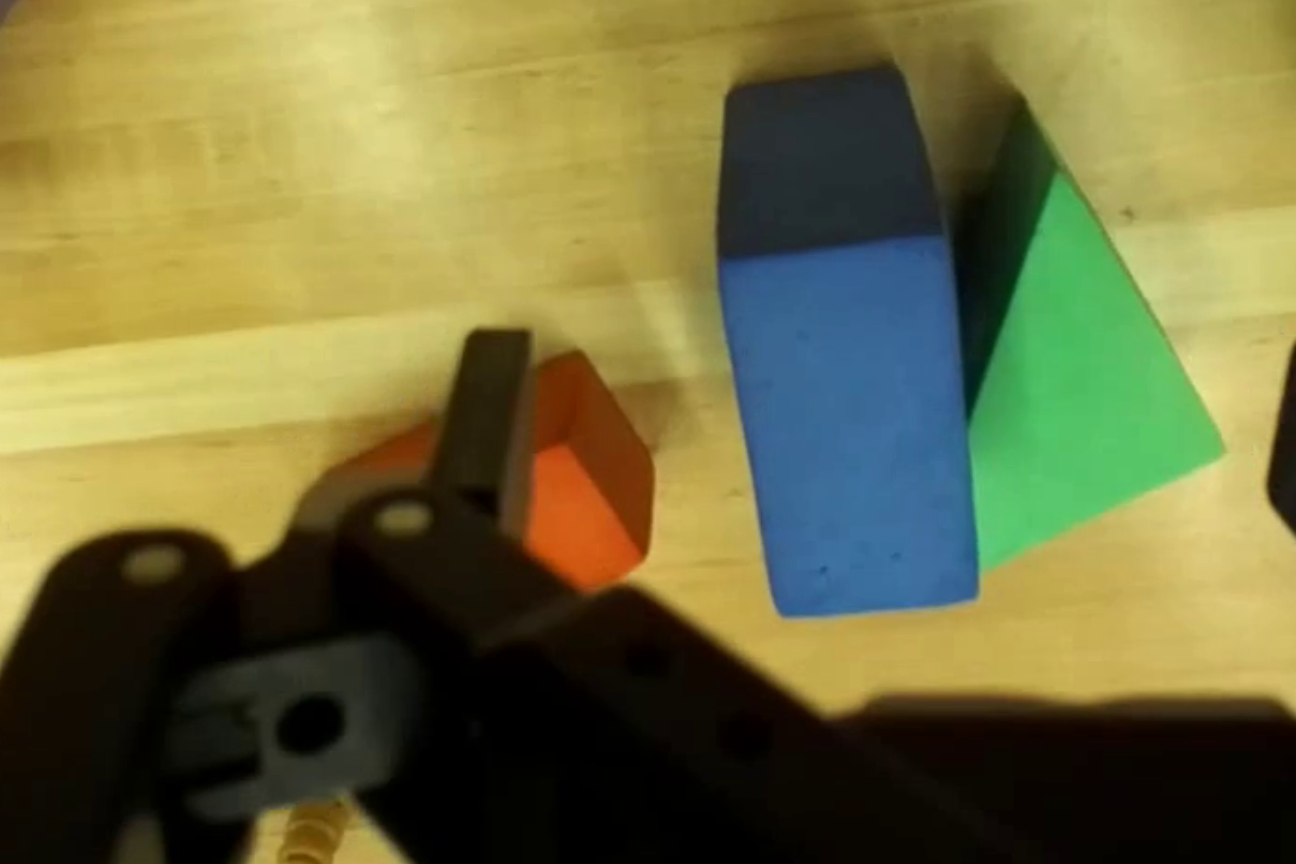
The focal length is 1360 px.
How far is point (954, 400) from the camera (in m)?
0.221
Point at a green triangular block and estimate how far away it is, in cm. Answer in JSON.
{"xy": [1090, 422], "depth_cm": 26.6}
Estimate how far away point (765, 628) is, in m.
0.345
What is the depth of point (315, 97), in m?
0.286
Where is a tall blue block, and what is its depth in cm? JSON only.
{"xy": [843, 320], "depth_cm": 21.7}
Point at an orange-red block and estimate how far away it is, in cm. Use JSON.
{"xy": [594, 474], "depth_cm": 27.9}
